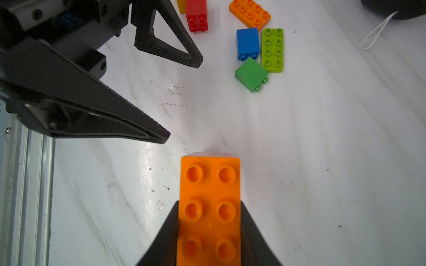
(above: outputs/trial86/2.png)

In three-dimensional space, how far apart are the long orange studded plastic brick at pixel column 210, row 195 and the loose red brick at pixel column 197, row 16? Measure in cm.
23.9
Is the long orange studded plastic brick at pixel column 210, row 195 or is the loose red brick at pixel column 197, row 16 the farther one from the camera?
loose red brick
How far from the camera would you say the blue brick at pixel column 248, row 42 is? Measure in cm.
22.3
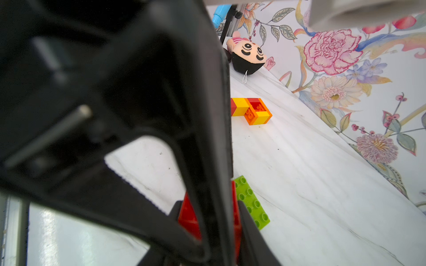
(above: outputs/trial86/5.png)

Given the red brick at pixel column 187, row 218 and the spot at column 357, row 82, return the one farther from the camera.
spot at column 357, row 82
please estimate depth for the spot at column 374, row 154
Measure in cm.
46.1
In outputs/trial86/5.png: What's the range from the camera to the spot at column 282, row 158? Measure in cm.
35.2
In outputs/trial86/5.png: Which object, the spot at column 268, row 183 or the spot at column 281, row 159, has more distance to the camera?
spot at column 281, row 159
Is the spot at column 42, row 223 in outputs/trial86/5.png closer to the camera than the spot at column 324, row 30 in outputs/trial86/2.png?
yes
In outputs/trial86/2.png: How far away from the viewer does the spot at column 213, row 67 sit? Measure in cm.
24.0
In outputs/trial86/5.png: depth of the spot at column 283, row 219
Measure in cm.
26.1
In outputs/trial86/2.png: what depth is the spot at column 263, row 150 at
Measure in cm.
21.7
